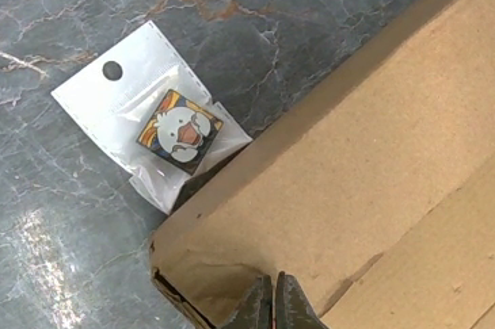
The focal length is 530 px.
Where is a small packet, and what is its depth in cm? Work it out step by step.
Position in the image: (140, 102)
Endpoints: (100, 56), (198, 172)
Apparent size = sqrt((198 - 100)^2 + (172 - 56)^2) = 152 px
Actual size: about 6.1 cm
Depth = focal length * actual size / apparent size = 530 * 6.1 / 152 = 21.3 cm
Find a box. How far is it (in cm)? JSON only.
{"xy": [423, 187], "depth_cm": 16.1}
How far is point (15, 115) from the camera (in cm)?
20.8
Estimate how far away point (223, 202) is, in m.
0.142
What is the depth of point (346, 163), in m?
0.151
